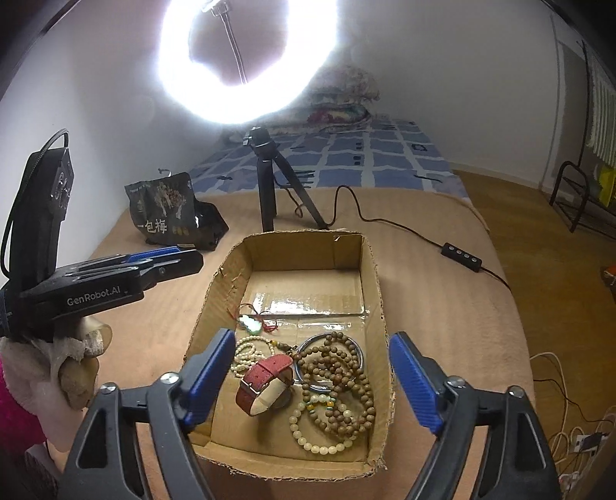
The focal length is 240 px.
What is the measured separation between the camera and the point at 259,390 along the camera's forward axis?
16.3 cm

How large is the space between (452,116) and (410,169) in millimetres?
1043

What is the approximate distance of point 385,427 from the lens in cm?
13.8

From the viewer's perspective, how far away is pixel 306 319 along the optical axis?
0.905 ft

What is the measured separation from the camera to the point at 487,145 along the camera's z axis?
1.122 m

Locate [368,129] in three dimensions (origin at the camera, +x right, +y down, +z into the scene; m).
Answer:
(0.276, -0.651, 0.959)

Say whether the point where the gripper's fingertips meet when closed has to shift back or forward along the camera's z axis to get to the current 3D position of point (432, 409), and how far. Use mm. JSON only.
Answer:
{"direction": "back", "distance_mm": 64}

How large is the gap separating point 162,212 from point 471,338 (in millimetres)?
545

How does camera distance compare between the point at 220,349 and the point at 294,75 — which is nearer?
the point at 220,349

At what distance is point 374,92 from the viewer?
0.769m

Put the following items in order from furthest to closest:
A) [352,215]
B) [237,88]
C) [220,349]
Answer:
1. [352,215]
2. [237,88]
3. [220,349]

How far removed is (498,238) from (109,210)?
5.043 ft

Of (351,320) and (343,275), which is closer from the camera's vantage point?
(351,320)

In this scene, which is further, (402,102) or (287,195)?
(402,102)

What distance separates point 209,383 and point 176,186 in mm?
371

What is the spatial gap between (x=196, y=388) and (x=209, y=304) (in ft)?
0.614

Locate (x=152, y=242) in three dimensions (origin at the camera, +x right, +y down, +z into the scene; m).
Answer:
(-0.368, -0.059, 0.465)

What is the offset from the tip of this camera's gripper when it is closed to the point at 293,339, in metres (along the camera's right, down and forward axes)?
(-0.020, 0.045, 0.130)

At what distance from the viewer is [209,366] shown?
0.081 meters

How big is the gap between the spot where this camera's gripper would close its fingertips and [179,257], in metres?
0.111

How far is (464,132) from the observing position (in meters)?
1.127

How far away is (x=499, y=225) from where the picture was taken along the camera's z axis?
0.891 m

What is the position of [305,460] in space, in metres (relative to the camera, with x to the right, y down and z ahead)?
(-0.004, 0.174, 0.162)

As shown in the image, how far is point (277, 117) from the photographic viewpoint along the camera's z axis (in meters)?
0.925

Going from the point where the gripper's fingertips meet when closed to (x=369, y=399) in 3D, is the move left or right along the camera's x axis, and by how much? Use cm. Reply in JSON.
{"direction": "right", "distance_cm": 5.2}

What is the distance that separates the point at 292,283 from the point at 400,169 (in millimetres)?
498

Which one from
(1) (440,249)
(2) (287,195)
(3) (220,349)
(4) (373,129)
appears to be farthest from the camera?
(4) (373,129)
